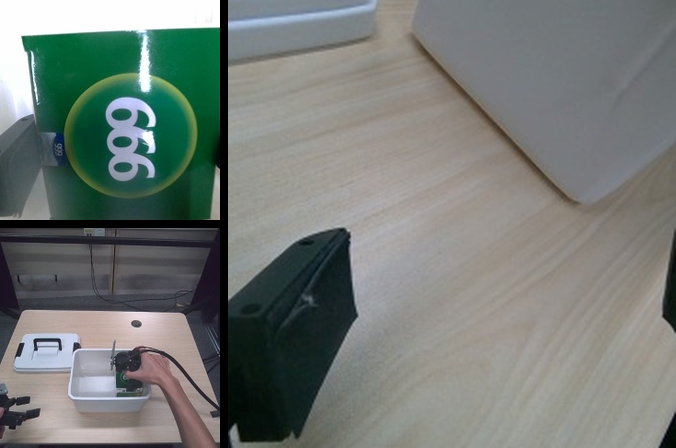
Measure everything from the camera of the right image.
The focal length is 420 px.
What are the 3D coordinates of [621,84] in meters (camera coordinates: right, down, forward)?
(0.078, -0.064, 0.188)

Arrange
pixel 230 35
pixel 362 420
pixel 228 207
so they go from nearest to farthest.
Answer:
pixel 362 420
pixel 228 207
pixel 230 35

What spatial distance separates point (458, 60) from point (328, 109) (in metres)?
0.086

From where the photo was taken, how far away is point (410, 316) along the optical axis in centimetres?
16.7

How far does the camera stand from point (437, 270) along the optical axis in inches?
7.22

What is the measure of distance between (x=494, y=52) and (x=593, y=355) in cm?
16.5

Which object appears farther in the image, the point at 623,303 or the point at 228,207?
the point at 623,303

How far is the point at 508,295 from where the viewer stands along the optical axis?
0.189 meters

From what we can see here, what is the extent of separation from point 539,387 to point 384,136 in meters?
0.141

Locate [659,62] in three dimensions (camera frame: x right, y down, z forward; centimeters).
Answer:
(8.9, -6.9, 17.3)

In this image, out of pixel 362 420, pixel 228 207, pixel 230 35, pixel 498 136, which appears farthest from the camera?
pixel 498 136

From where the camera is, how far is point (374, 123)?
8.65 inches

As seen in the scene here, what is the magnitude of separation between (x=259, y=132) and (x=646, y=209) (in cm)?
22.5

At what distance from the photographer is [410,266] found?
0.589 ft

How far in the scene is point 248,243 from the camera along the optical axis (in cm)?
16.2

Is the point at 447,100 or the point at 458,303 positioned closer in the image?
the point at 458,303

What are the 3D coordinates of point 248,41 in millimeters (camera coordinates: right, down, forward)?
(-101, -91, 210)

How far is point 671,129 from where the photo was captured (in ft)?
0.608

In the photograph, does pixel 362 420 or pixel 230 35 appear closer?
pixel 362 420

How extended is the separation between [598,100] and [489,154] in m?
0.067

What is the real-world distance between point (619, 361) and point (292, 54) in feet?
0.750

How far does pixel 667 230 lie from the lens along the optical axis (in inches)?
10.24

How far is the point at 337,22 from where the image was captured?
0.238m
